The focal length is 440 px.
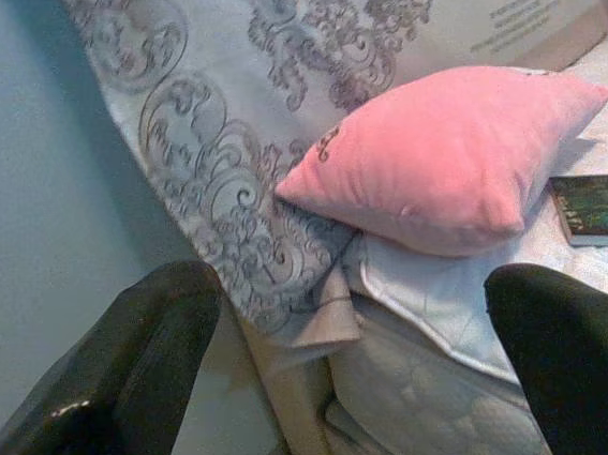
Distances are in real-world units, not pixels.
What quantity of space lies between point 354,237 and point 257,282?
0.131 meters

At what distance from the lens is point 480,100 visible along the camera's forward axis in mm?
460

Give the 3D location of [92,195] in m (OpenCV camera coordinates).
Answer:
(-0.248, -0.037, 0.521)

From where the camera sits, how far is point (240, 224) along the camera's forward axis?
0.468 meters

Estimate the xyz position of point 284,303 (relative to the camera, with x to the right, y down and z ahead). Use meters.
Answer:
(-0.021, 0.087, 0.493)

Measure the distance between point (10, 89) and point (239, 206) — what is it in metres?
0.256

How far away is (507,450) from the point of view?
1.391 feet

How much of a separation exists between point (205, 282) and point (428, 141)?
363 mm

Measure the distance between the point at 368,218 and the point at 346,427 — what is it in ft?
1.243

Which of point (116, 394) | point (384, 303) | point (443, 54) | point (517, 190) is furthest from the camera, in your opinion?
point (443, 54)

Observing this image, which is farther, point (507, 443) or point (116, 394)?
point (507, 443)

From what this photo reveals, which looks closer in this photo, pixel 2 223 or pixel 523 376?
pixel 523 376

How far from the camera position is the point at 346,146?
46.7 centimetres

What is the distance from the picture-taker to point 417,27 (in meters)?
0.675

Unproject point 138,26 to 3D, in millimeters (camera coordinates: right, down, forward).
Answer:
(-161, -197, 434)

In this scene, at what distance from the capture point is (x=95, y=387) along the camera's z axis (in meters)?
0.059

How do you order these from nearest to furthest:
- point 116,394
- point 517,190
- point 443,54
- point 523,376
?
point 116,394 < point 523,376 < point 517,190 < point 443,54

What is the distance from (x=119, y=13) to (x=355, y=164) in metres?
0.272

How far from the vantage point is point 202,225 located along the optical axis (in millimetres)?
462

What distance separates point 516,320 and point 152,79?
43.5 cm

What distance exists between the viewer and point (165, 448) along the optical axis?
0.249 feet

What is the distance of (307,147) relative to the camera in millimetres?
548

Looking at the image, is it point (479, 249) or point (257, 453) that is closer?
point (479, 249)
